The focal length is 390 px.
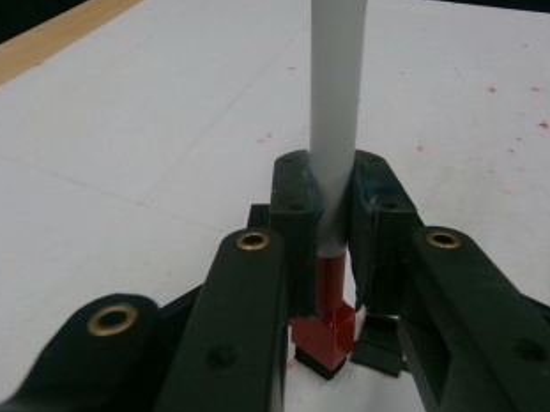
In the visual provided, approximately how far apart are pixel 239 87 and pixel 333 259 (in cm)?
17.6

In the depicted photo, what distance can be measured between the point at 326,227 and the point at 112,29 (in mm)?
294

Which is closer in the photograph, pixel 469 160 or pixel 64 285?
pixel 64 285

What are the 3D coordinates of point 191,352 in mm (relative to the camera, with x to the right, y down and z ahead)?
(-11, 20, 53)

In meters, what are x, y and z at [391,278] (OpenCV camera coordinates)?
(0.025, 0.015, 0.080)

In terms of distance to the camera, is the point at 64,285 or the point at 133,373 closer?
the point at 133,373

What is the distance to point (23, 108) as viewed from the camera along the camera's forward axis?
24.5 centimetres

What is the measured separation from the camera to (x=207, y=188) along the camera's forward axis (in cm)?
18.8

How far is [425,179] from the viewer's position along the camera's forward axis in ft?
0.59

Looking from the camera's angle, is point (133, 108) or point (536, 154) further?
point (133, 108)

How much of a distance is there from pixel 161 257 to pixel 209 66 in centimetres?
15.5

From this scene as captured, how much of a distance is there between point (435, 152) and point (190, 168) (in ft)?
0.41

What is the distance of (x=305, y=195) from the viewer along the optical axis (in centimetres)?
8.7

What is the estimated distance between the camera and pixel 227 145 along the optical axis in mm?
207

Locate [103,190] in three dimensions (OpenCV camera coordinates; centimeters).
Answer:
(-8.2, -0.8, 19.3)

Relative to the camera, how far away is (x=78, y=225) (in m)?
0.18

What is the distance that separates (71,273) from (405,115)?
0.18 metres

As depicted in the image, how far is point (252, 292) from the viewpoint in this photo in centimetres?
6.3

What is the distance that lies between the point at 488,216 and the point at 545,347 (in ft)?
0.42

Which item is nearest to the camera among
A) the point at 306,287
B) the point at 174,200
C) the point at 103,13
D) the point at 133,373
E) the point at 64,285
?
the point at 133,373

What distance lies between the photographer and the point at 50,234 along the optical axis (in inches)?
6.94

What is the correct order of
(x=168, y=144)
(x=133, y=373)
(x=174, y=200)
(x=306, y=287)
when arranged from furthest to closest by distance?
(x=168, y=144) > (x=174, y=200) > (x=306, y=287) > (x=133, y=373)

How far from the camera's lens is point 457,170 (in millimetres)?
182
